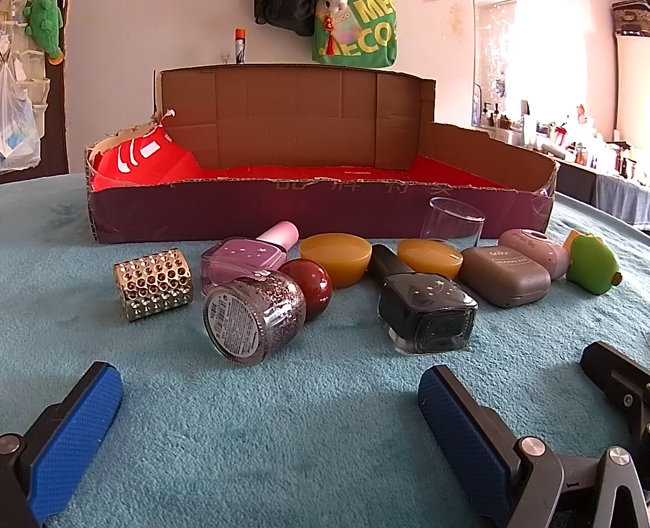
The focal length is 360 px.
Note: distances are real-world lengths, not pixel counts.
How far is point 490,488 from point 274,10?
1326mm

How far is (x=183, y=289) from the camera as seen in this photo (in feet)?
0.46

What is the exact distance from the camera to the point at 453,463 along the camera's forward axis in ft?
0.27

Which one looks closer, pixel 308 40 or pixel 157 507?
pixel 157 507

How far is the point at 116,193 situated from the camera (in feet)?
0.60

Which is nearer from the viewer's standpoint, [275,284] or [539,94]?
[275,284]

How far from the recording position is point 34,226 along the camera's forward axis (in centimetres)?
22.6

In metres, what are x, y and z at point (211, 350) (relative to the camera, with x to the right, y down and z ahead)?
(-0.041, 0.032, 0.124)

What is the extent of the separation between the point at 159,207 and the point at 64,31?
4.655ft

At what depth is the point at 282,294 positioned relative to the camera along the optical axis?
0.12 meters

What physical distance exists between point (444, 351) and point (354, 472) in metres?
0.07

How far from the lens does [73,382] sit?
0.10 m

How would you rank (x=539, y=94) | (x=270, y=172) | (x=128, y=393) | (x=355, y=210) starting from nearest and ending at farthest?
(x=128, y=393) → (x=355, y=210) → (x=270, y=172) → (x=539, y=94)

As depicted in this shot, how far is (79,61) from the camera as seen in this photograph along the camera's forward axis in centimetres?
97.9

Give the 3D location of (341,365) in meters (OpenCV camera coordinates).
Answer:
(0.006, 0.036, 0.124)

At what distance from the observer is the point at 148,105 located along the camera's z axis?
44.75 inches

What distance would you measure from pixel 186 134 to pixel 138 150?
4.92 inches

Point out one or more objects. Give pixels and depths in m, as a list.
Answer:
- cardboard box [318,220]: 0.224 m
- pink polish bottle [242,261]: 0.159 m
- studded gold cylinder [153,284]: 0.131 m
- black polish bottle [427,313]: 0.128 m
- dark red ball [308,282]: 0.144 m
- glitter bottle [255,316]: 0.114 m
